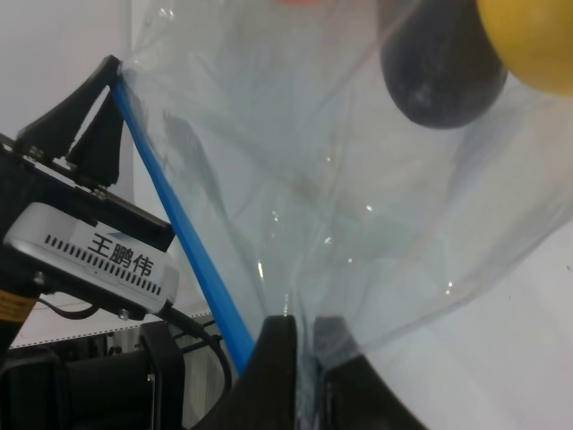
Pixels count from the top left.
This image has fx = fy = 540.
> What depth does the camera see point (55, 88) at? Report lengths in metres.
0.826
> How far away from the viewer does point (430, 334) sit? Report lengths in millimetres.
291
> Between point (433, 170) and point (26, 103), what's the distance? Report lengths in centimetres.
72.3
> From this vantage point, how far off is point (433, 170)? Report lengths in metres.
0.272
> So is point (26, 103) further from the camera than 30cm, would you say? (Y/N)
Y.
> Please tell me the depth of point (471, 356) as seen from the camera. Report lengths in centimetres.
26.7
